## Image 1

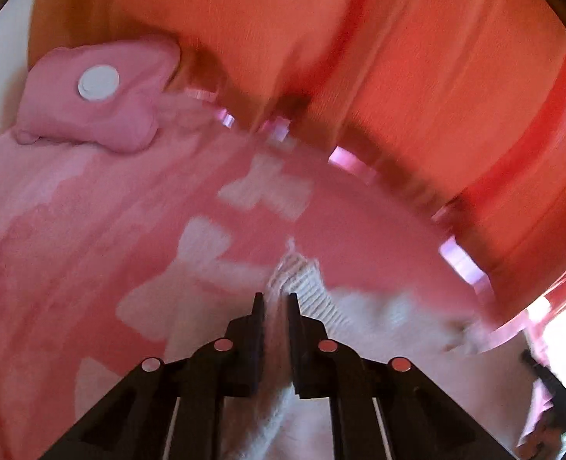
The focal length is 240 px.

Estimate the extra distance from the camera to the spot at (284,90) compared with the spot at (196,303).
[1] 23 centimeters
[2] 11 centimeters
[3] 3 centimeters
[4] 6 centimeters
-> [2]
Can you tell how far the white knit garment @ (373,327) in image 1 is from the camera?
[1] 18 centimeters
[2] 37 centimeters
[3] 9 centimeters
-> [1]
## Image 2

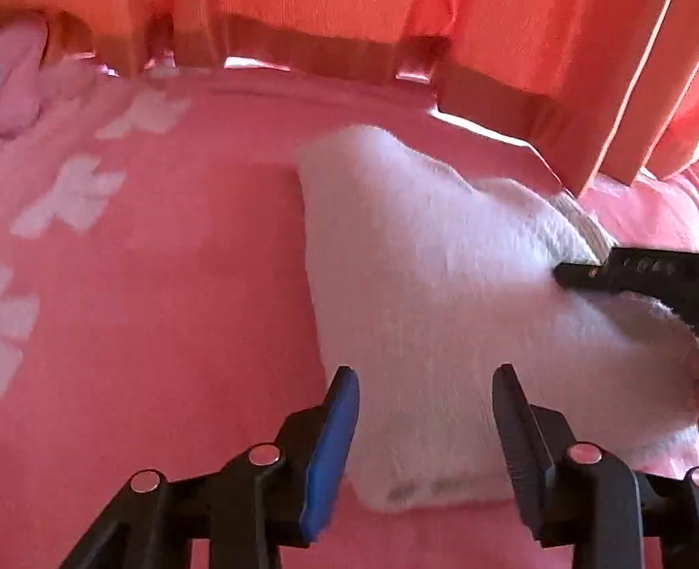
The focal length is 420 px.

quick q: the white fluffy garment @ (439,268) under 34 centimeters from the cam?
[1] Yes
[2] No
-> [1]
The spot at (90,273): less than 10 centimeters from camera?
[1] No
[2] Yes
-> [1]
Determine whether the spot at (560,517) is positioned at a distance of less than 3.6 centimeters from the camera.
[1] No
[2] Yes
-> [1]
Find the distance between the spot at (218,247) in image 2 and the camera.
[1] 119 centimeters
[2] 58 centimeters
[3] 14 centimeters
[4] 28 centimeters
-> [4]
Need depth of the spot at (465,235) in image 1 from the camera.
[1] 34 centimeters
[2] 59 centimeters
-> [1]
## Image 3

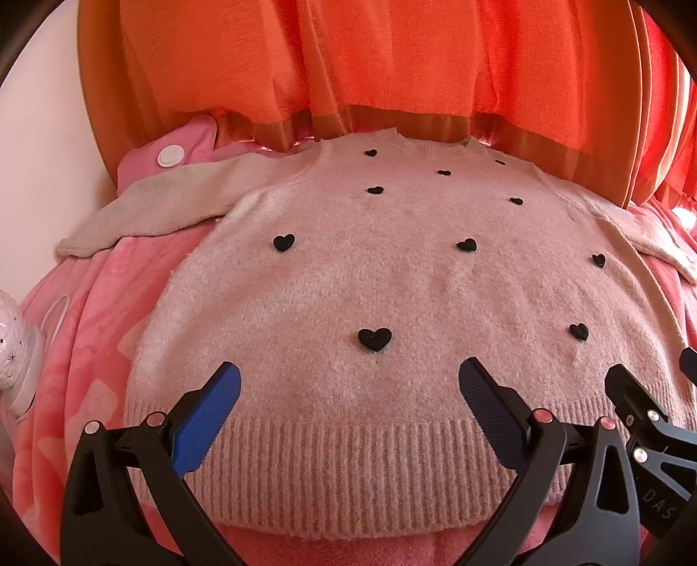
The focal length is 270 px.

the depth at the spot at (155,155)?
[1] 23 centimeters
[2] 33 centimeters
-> [2]
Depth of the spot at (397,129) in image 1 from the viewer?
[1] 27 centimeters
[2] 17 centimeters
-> [1]
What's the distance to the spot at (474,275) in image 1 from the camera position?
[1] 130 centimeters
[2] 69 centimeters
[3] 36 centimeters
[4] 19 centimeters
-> [3]
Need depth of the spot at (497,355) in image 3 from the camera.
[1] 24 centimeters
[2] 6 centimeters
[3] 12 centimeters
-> [3]
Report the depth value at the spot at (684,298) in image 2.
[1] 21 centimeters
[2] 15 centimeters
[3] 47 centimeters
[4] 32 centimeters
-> [2]
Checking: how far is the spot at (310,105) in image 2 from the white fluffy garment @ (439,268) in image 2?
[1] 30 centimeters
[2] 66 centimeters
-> [1]
